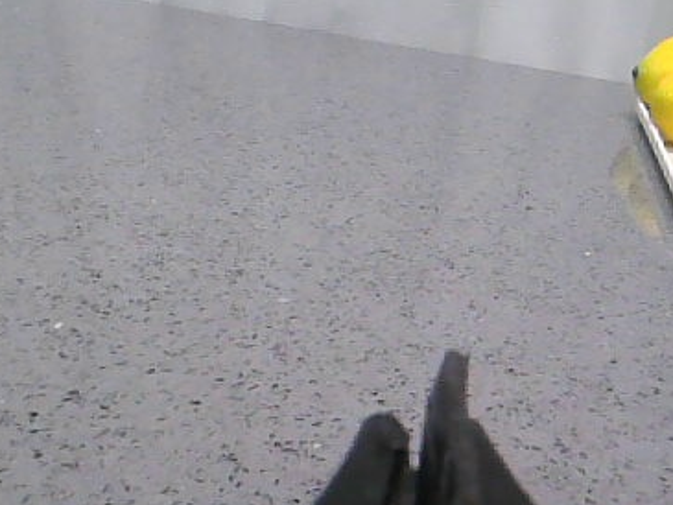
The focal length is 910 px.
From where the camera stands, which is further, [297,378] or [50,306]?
[50,306]

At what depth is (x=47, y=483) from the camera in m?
0.232

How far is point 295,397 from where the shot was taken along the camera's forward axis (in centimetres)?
27.4

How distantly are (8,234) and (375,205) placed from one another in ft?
0.509

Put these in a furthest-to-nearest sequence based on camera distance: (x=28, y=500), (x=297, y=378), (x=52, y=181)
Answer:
(x=52, y=181) > (x=297, y=378) > (x=28, y=500)

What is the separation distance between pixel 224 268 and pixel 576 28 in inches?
19.19

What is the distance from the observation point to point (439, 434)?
10.8 cm

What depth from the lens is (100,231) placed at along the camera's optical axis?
37.0 cm

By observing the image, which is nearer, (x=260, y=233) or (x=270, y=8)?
(x=260, y=233)

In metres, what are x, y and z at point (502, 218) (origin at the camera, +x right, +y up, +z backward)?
(0.078, 0.016, -0.424)

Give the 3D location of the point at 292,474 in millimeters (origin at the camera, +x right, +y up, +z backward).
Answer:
(-12, -59, -241)

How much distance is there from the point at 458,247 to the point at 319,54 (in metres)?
0.350

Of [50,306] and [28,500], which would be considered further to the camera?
[50,306]

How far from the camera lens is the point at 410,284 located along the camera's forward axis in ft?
1.150

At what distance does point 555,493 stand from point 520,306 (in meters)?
0.110

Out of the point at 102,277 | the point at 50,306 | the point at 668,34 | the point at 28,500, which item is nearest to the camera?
the point at 28,500

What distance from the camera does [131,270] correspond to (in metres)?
0.341

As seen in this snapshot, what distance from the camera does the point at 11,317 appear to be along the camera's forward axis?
0.997 ft

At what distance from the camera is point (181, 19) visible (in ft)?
2.459

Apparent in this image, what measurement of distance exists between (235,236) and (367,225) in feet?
0.199

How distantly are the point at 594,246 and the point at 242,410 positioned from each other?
0.674ft

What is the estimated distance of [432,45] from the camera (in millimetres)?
757

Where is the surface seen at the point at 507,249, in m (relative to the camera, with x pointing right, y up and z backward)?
(0.075, 0.001, -0.391)
